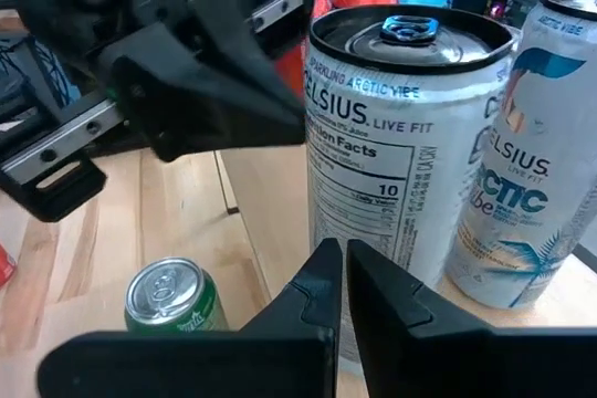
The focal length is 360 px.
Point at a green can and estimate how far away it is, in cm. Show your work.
Location: (171, 305)
Edge pixels: (126, 296), (217, 293)
Apparent size = √((217 - 126)² + (296 - 293)²) = 91 px
True size ≈ 6.0 cm
Depth = focal length × true size / apparent size = 360 × 6.0 / 91 = 23.7 cm
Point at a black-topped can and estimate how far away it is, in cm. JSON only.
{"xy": [408, 66], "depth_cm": 8.0}
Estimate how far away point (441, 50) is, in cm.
8.8
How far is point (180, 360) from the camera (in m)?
0.036
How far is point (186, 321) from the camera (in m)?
0.237
